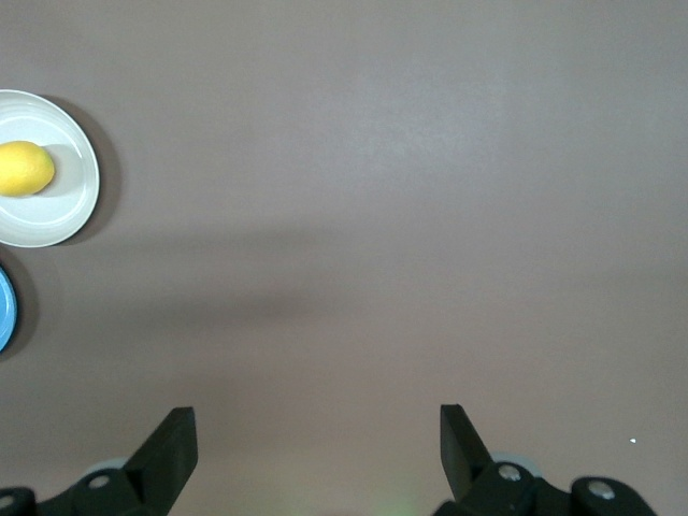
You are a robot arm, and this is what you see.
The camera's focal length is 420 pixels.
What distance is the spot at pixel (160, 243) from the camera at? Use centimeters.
56.7 centimeters

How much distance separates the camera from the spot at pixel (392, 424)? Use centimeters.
61.9 centimeters

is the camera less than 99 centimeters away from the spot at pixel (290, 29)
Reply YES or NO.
YES

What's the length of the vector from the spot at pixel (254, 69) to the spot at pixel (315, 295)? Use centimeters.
30.7 centimeters

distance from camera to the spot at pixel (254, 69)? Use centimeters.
53.0 centimeters

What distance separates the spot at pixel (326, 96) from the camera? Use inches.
21.2 inches

